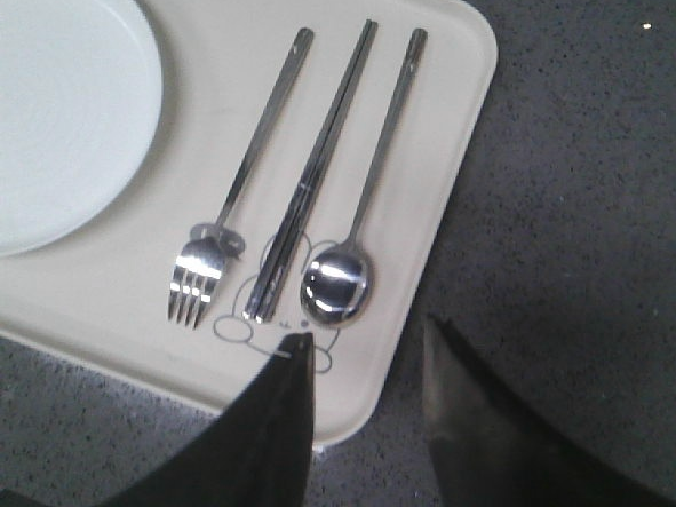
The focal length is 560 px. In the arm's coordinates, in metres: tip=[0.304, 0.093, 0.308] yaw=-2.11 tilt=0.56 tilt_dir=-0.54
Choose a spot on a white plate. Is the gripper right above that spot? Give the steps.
White plate: at (80, 60)
Spot straight below the gripper: (377, 349)
Offset right in the picture: about -0.166 m
Offset up in the picture: about 0.166 m
Picture right, in the arm's axes = (cos(yaw), sin(yaw)) = (cos(-2.11), sin(-2.11)) = (-0.513, -0.858)
Picture up, in the arm's axes = (-sin(yaw), cos(yaw)) = (0.858, -0.513)
Move = offset right * picture right + offset up * picture up = -0.166 * (-0.513, -0.858) + 0.166 * (0.858, -0.513) = (0.228, 0.057) m
Goal = tip + move = (0.304, 0.093) + (0.228, 0.057) = (0.532, 0.150) m
Distance to move = sqrt(0.228^2 + 0.057^2) = 0.235 m
Lined up (within 0.02 m)? 0.235 >= 0.02, so no
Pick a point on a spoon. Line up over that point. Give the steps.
Spoon: at (339, 277)
Spot straight below the gripper: (377, 349)
Offset right in the picture: about -0.020 m
Offset up in the picture: about 0.038 m
Picture right, in the arm's axes = (cos(yaw), sin(yaw)) = (cos(-2.11), sin(-2.11)) = (-0.513, -0.858)
Picture up, in the arm's axes = (-sin(yaw), cos(yaw)) = (0.858, -0.513)
Move = offset right * picture right + offset up * picture up = -0.020 * (-0.513, -0.858) + 0.038 * (0.858, -0.513) = (0.043, -0.002) m
Goal = tip + move = (0.304, 0.093) + (0.043, -0.002) = (0.347, 0.091) m
Distance to move = sqrt(0.043^2 + (-0.002)^2) = 0.043 m
Lined up to begin with (within 0.02 m)? 0.043 >= 0.02, so no
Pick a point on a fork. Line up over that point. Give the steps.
Fork: at (199, 269)
Spot straight below the gripper: (377, 349)
Offset right in the picture: about -0.095 m
Offset up in the picture: about 0.044 m
Picture right, in the arm's axes = (cos(yaw), sin(yaw)) = (cos(-2.11), sin(-2.11)) = (-0.513, -0.858)
Picture up, in the arm's axes = (-sin(yaw), cos(yaw)) = (0.858, -0.513)
Move = offset right * picture right + offset up * picture up = -0.095 * (-0.513, -0.858) + 0.044 * (0.858, -0.513) = (0.086, 0.059) m
Goal = tip + move = (0.304, 0.093) + (0.086, 0.059) = (0.390, 0.152) m
Distance to move = sqrt(0.086^2 + 0.059^2) = 0.104 m
Lined up to begin with (within 0.02 m)? 0.104 >= 0.02, so no
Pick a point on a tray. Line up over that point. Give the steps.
Tray: at (82, 298)
Spot straight below the gripper: (377, 349)
Offset right in the picture: about -0.158 m
Offset up in the picture: about 0.031 m
Picture right, in the arm's axes = (cos(yaw), sin(yaw)) = (cos(-2.11), sin(-2.11)) = (-0.513, -0.858)
Picture up, in the arm's axes = (-sin(yaw), cos(yaw)) = (0.858, -0.513)
Move = offset right * picture right + offset up * picture up = -0.158 * (-0.513, -0.858) + 0.031 * (0.858, -0.513) = (0.108, 0.120) m
Goal = tip + move = (0.304, 0.093) + (0.108, 0.120) = (0.412, 0.213) m
Distance to move = sqrt(0.108^2 + 0.120^2) = 0.161 m
Lined up to begin with (within 0.02 m)? 0.161 >= 0.02, so no
